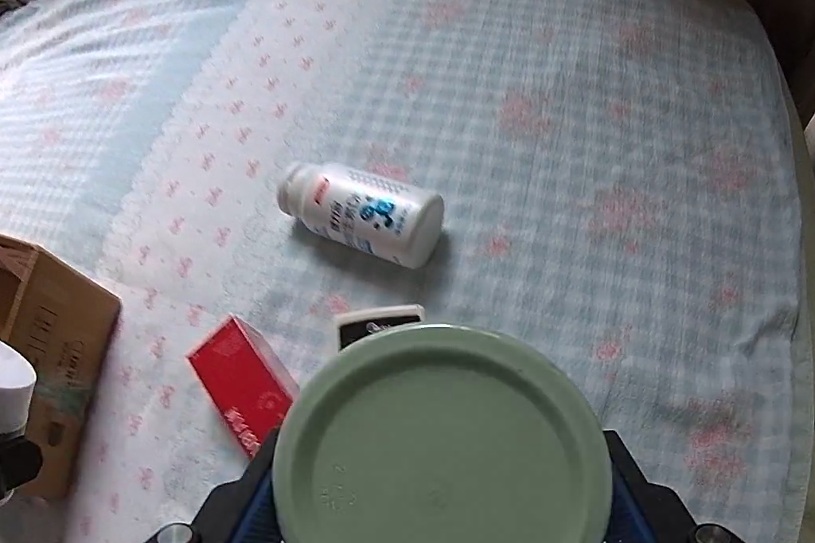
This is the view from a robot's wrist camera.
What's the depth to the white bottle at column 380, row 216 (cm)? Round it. It's roughly 30 centimeters from the lens.
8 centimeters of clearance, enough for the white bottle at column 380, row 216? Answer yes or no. Yes
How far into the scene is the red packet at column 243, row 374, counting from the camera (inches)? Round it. Somewhere near 11 inches.
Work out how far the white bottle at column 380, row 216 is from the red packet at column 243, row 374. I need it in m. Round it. Around 0.13 meters.
